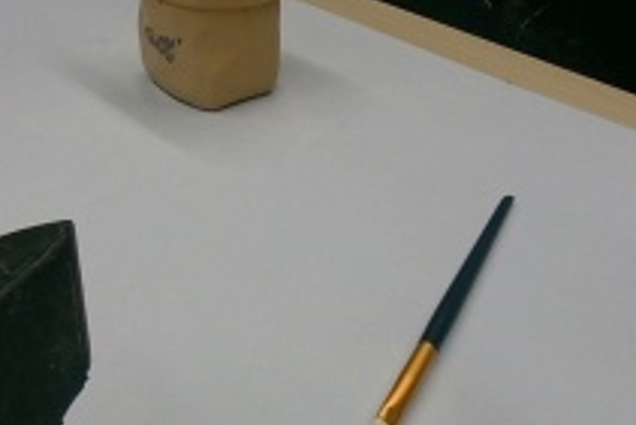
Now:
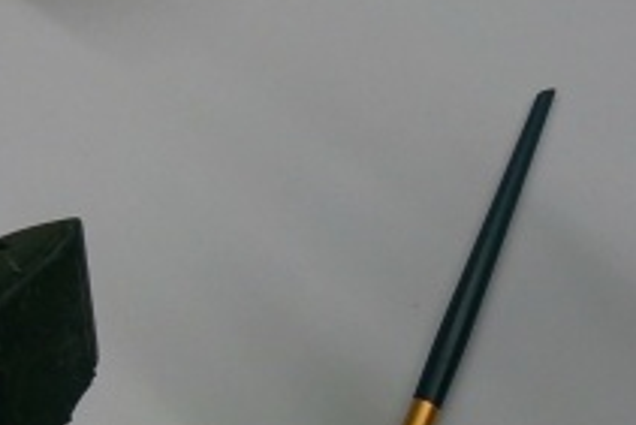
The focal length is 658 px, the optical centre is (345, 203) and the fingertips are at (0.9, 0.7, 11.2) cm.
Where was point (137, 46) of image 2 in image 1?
[223, 157]
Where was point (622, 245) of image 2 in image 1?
[567, 280]
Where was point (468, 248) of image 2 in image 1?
[456, 272]
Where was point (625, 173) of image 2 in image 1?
[566, 244]
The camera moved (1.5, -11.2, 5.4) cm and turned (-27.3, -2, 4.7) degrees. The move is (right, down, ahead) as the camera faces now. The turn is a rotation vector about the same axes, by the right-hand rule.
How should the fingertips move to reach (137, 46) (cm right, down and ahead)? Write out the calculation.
Match in image 1: (223, 157)
Lens distortion: small
With the camera's turn undone = (223, 157) rotated by (27.3, 2, -4.7) degrees = (211, -183)
Shift in y = -183 - 46 = -229 px
Pixels from centre = -183 - 203 = -386 px
Depth = (focal length × move down - pixels from centre × move ahead) / shift = (658 × (-11.2) - (-386) × 5.4) / (-229) = (-7369.6 - (-2084.4)) / (-229) = -5285.2 / (-229) = 23.1 cm
Right of the camera = (x - centre x) × depth / focal length = (137 - 345) × 23.1 / 658 = -7.3 cm
Down from the camera = (y - centre y) × depth / focal length = (46 - 203) × 23.1 / 658 = -5.5 cm
From the fingertips = (right, down, depth) - fingertips = (-7.3, -5.5, 23.1) - (0.9, 0.7, 11.2) = (-8.2, -6.2, 11.9) cm
Between the fingers? no
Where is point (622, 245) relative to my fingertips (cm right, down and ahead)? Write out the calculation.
Match in image 1: (567, 280)
Lens distortion: small
With the camera's turn undone = (567, 280) rotated by (27.3, 2, -4.7) degrees = (602, -67)
Shift in y = -67 - 245 = -312 px
Pixels from centre = -67 - 203 = -270 px
Depth = (focal length × move down - pixels from centre × move ahead) / shift = (658 × (-11.2) - (-270) × 5.4) / (-312) = (-7369.6 - (-1458)) / (-312) = -5911.6 / (-312) = 18.9 cm
Right of the camera = (x - centre x) × depth / focal length = (622 - 345) × 18.9 / 658 = 8.0 cm
Down from the camera = (y - centre y) × depth / focal length = (245 - 203) × 18.9 / 658 = 1.2 cm
From the fingertips = (right, down, depth) - fingertips = (8.0, 1.2, 18.9) - (0.9, 0.7, 11.2) = (7.1, 0.5, 7.7) cm
Between the fingers? no
